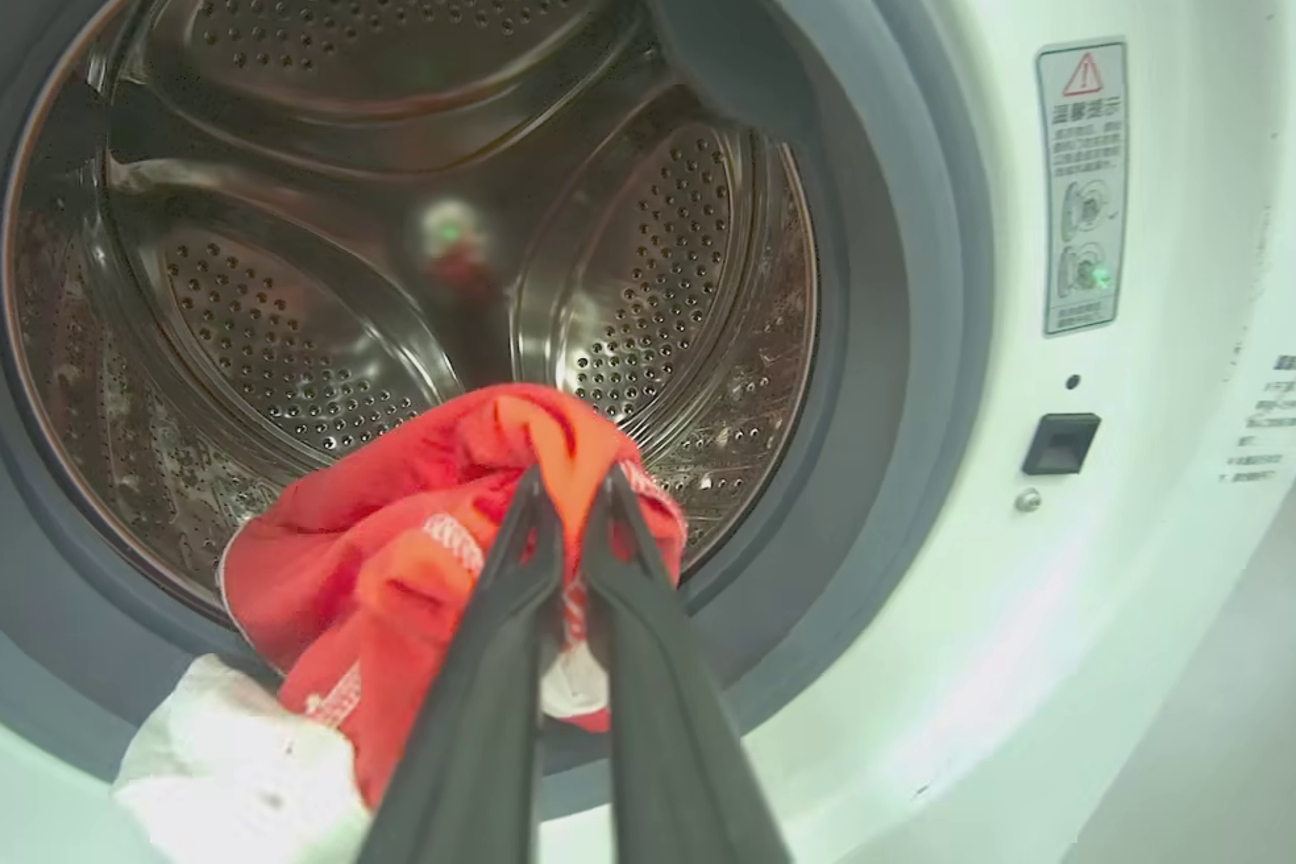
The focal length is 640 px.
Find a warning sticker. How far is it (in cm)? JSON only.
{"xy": [1084, 185], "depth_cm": 17.3}
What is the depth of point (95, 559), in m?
0.24
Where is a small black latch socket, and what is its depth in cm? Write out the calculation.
Position in the image: (1058, 443)
Edges: (1049, 475), (1073, 413)
Size in pixels = √((1073 - 1049)² + (475 - 413)²) = 66 px
Actual size ≈ 2.2 cm
Depth = focal length × actual size / size in pixels = 640 × 2.2 / 66 = 21.3 cm
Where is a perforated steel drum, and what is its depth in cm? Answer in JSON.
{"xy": [323, 178], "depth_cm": 47.5}
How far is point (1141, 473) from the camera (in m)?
0.21
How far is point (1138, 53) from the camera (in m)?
0.16
